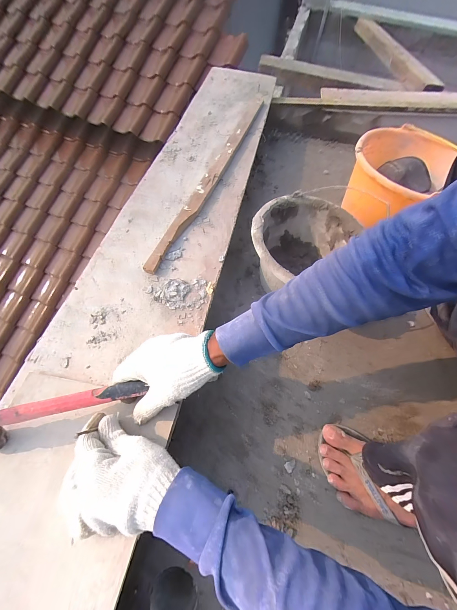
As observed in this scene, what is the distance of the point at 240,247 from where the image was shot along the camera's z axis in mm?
725

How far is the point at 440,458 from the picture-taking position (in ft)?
0.533

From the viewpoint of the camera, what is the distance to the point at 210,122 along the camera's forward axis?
0.757m

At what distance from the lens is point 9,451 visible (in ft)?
1.088

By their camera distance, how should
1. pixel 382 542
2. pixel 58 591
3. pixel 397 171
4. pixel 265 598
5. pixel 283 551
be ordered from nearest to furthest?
pixel 265 598, pixel 283 551, pixel 58 591, pixel 382 542, pixel 397 171

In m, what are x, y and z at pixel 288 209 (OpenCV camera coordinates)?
(0.141, -0.225, 0.590)

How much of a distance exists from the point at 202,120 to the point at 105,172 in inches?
69.19

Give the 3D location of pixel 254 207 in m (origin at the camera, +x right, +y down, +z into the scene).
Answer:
(0.083, -0.307, 0.793)

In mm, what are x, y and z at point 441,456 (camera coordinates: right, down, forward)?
(137, 97, 162)

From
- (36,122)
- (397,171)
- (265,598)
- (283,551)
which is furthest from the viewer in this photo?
(36,122)

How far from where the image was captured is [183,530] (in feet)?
0.821

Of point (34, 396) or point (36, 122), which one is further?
point (36, 122)

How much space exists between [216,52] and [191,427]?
2.563 meters

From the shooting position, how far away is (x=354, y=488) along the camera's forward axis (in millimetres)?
429

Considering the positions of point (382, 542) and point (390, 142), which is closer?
point (382, 542)

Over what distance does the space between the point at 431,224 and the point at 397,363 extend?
458mm

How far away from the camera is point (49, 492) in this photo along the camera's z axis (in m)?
0.315

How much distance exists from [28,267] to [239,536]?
2536 millimetres

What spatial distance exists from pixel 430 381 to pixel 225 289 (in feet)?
1.674

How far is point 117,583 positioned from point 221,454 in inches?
8.68

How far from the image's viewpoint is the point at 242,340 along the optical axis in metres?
0.308

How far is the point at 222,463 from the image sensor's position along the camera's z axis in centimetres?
46.3
